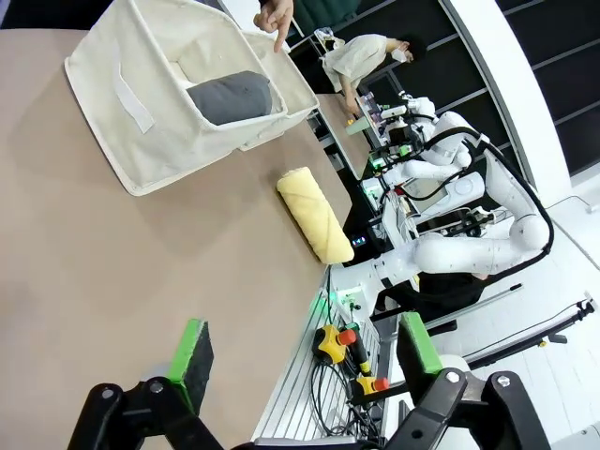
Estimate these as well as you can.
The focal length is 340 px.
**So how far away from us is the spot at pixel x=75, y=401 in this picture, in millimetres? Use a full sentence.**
From the viewpoint of this photo, the spot at pixel x=75, y=401 is 215mm away.

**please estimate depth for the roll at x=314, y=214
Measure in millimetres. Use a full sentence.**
From where the picture was taken, the roll at x=314, y=214 is about 700mm away.

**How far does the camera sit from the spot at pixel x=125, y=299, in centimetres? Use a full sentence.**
The distance between the lens and the spot at pixel x=125, y=299 is 30.8cm.

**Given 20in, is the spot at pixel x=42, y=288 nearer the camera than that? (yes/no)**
yes

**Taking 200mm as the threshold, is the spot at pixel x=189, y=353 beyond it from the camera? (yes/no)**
no

